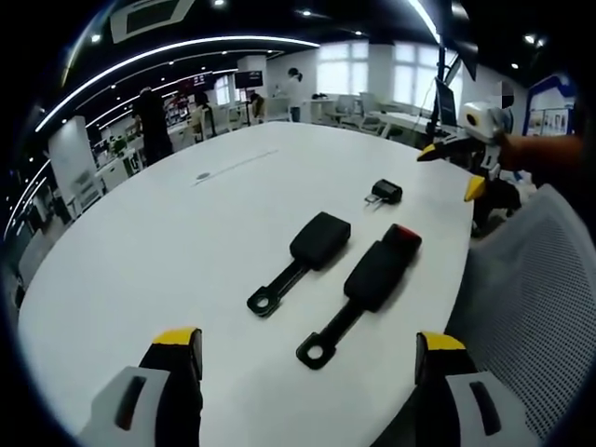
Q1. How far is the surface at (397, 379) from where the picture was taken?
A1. 136 millimetres

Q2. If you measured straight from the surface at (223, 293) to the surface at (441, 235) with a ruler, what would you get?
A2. 336 millimetres

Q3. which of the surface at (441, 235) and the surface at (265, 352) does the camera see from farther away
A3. The surface at (441, 235)

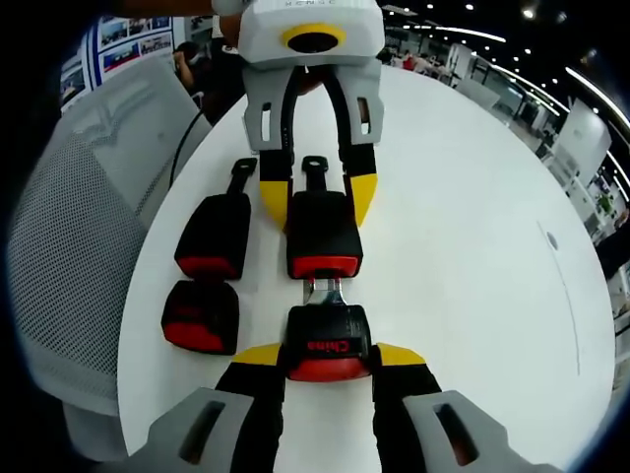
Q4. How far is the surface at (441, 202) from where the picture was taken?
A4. 221 millimetres

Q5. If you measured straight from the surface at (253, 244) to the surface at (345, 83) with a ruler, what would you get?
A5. 148 millimetres

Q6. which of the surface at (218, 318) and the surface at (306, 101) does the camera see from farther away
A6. The surface at (306, 101)

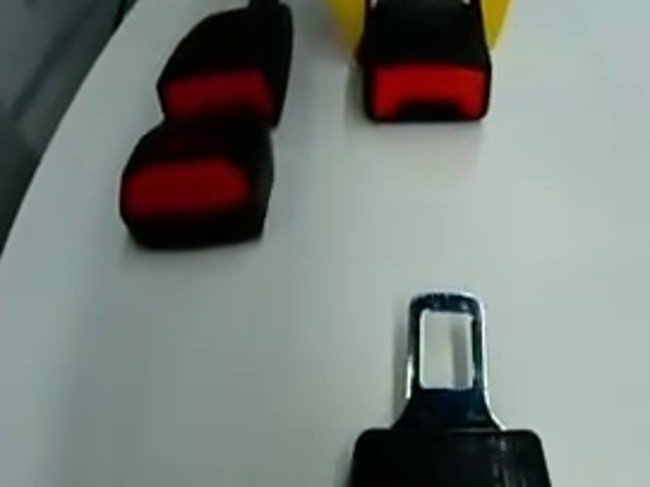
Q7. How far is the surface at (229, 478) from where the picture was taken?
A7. 141 millimetres

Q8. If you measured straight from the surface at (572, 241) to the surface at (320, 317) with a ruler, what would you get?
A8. 95 millimetres

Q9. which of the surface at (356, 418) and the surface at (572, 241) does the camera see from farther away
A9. The surface at (572, 241)

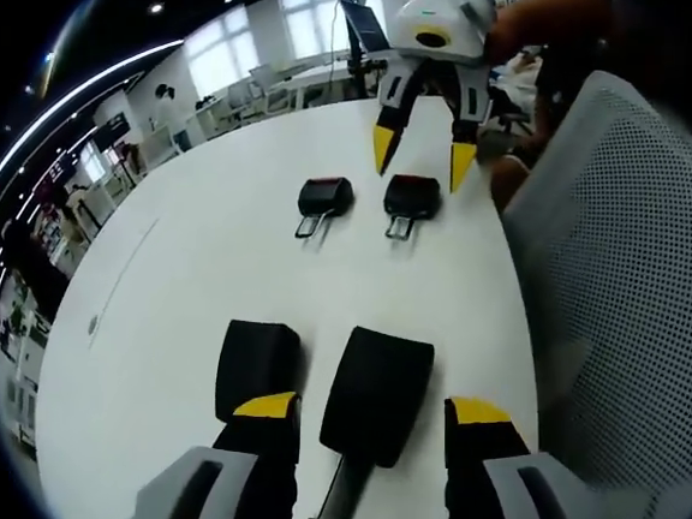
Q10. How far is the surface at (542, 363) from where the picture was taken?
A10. 141 millimetres

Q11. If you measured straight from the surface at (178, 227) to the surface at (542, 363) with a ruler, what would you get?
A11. 476 millimetres

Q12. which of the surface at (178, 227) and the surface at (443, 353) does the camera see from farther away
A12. The surface at (178, 227)

